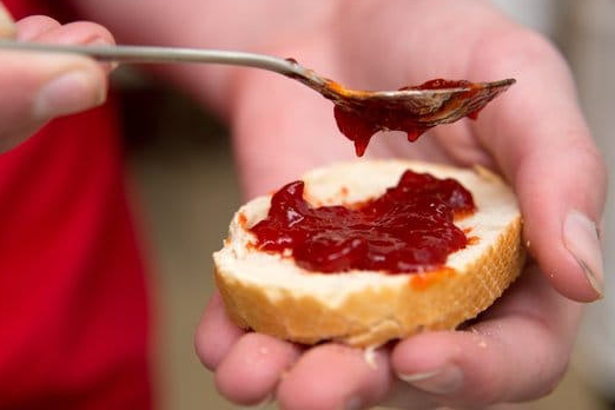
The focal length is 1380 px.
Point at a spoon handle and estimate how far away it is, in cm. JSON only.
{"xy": [119, 51], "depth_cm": 28.1}
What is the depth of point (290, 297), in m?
0.314
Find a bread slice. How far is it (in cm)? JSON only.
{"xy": [362, 290], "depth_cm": 31.0}
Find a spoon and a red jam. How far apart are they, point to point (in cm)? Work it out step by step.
Spoon: pixel (348, 101), depth: about 33.3 cm
Red jam: pixel (370, 227), depth: about 33.8 cm
Difference in the image plane: about 3.1 cm
Depth difference = 33.8 - 33.3 = 0.5 cm
Distance = sqrt(difference in the image plane^2 + depth difference^2) = sqrt(3.1^2 + 0.5^2) = 3.1 cm
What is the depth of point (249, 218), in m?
0.357
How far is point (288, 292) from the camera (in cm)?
31.4
